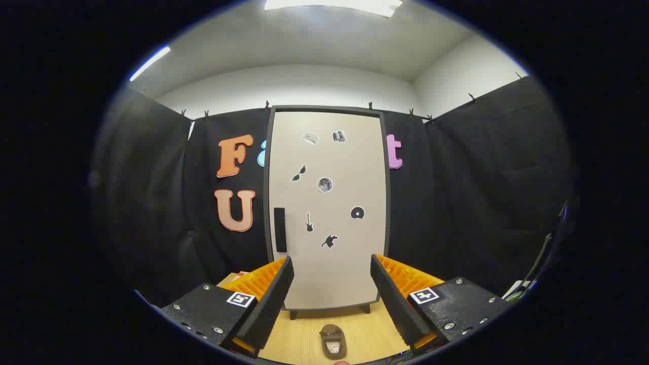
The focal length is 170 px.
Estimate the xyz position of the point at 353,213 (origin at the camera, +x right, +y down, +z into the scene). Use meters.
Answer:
(0.068, 0.079, 0.461)

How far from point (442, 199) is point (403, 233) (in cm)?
40.2

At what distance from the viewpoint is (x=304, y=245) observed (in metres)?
0.438

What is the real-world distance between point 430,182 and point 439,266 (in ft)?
2.250

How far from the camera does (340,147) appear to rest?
46.9 centimetres

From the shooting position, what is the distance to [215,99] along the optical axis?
3.897ft

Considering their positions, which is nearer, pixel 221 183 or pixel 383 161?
pixel 383 161

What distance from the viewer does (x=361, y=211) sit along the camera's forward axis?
465 mm

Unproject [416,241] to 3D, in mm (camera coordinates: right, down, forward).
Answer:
(650, 452, 1075)

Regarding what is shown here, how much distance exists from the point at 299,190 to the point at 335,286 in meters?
0.369

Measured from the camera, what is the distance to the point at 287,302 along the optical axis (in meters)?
0.435

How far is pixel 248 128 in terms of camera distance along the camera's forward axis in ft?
3.263

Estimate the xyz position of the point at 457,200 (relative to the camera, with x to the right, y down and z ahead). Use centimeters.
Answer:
(78.7, 7.9, 80.0)

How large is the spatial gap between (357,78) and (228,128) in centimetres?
151.6

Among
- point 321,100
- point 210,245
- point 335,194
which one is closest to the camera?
point 335,194

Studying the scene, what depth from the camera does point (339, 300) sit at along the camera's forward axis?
18.10 inches

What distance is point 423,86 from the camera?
1.471m

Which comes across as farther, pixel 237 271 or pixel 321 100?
pixel 321 100

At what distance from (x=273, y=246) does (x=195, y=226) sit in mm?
920

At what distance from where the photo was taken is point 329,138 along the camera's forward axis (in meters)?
0.467

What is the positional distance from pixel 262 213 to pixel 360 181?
68.9cm

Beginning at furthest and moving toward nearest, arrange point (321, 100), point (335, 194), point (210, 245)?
1. point (321, 100)
2. point (210, 245)
3. point (335, 194)

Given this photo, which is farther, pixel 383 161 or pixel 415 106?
pixel 415 106
